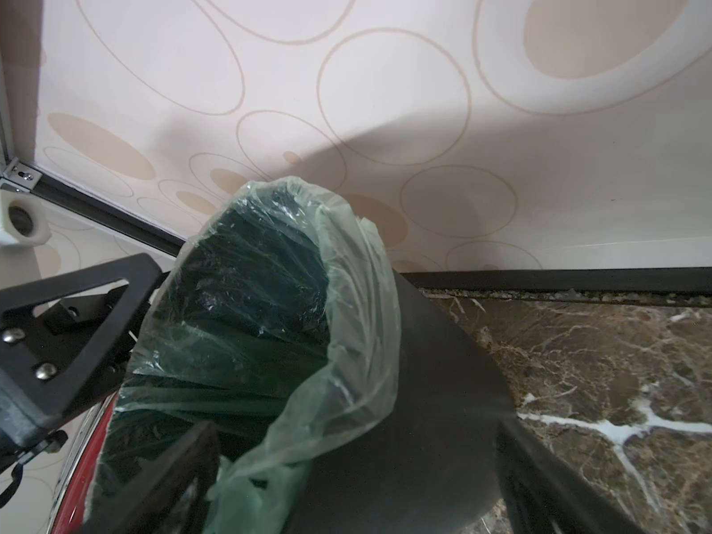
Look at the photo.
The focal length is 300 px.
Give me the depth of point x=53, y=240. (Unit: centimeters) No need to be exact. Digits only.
48
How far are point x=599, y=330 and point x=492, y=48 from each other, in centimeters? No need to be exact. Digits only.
23
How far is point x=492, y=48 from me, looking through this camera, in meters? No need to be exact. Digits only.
0.15
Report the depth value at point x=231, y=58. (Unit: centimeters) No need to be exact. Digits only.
20
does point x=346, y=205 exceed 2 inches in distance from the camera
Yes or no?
Yes
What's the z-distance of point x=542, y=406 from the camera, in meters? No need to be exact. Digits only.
0.26
